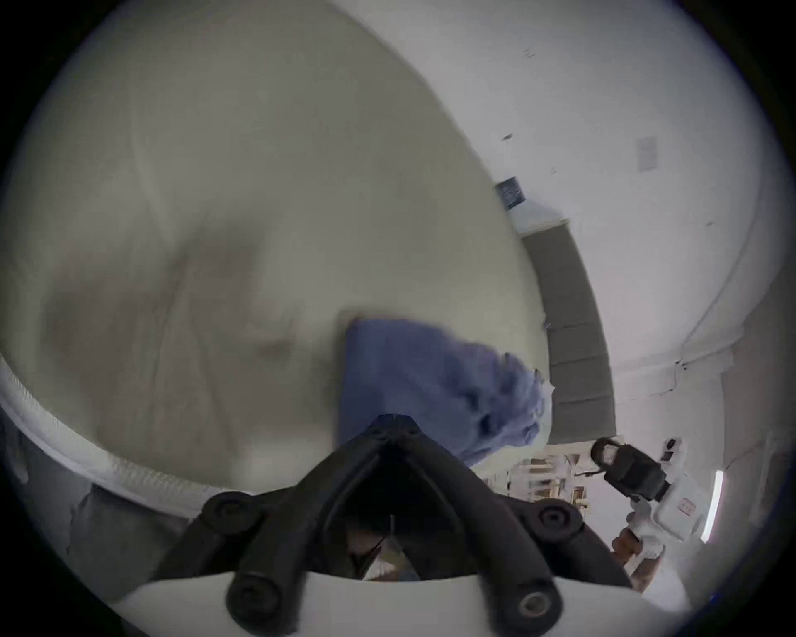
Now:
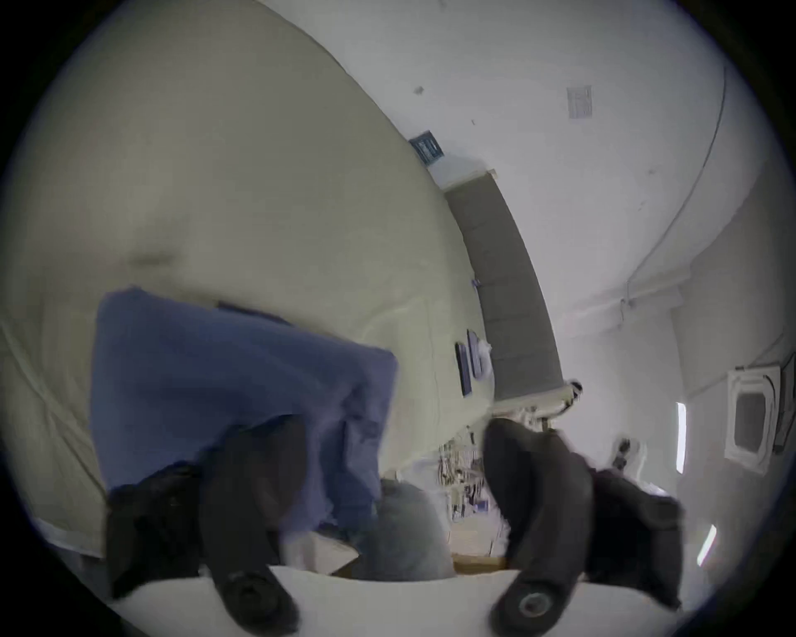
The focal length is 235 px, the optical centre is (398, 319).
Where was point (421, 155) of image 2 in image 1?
[505, 200]
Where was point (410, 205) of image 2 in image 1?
[499, 242]
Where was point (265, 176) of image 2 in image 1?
[410, 187]
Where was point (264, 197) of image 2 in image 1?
[412, 202]
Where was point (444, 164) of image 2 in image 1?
[524, 210]
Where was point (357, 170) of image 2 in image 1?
[464, 202]
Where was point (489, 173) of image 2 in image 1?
[564, 222]
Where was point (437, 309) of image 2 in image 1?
[515, 338]
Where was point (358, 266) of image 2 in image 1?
[468, 279]
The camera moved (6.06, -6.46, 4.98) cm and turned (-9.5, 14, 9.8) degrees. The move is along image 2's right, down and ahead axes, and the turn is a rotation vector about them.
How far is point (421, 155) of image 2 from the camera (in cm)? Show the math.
Match in image 1: (505, 200)
Lens distortion: too large to triangulate
Depth ≈ 103.0 cm
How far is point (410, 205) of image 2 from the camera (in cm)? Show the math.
Match in image 1: (499, 242)
Lens distortion: too large to triangulate
Depth ≈ 60.1 cm
